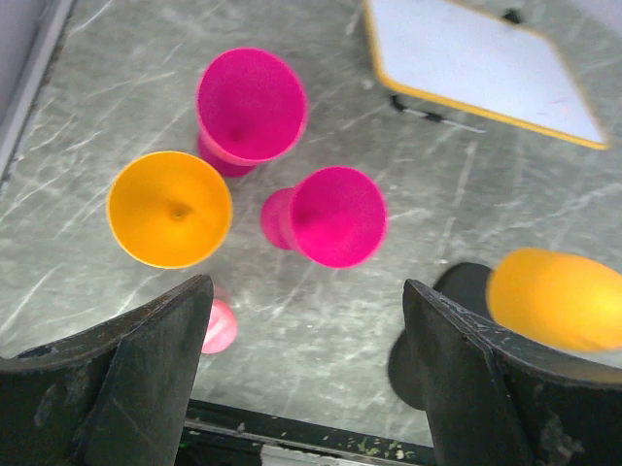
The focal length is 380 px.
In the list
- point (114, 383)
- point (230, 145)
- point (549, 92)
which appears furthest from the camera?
point (549, 92)

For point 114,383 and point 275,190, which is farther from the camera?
point 275,190

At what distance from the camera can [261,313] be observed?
0.457m

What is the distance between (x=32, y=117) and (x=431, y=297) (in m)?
0.435

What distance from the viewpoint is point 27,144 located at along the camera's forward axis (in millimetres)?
381

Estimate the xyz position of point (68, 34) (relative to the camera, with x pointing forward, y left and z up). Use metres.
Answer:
(0.388, 0.249, 0.207)

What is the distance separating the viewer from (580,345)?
0.914ft

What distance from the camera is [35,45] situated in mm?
382

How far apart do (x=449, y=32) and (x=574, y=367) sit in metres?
0.470

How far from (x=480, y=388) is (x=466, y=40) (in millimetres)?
478

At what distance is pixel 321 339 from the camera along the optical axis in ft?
1.576

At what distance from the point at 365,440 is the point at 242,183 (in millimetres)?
379

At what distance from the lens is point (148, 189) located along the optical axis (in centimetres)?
30.7

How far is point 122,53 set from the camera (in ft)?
1.320

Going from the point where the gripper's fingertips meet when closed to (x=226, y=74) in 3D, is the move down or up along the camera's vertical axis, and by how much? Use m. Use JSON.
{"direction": "up", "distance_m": 0.145}

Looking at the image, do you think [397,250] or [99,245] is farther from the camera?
[397,250]

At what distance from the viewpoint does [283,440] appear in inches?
19.08

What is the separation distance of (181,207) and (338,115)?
229mm

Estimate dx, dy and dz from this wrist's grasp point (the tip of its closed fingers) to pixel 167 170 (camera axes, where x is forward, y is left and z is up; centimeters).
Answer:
(14.3, 11.1, 6.9)

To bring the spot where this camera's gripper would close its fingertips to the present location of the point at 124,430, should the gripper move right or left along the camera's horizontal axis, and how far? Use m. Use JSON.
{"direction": "left", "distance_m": 0.041}

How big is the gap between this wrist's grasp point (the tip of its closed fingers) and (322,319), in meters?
0.342

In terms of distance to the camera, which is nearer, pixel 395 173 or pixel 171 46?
pixel 171 46

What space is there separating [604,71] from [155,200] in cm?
70.8

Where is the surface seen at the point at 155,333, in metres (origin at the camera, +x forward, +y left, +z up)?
(0.095, 0.039, -0.025)

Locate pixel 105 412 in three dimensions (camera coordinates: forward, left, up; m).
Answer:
(0.074, 0.040, -0.035)

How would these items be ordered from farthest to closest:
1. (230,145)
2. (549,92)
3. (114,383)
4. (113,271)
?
1. (549,92)
2. (113,271)
3. (230,145)
4. (114,383)

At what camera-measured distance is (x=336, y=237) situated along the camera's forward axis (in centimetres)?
37.4
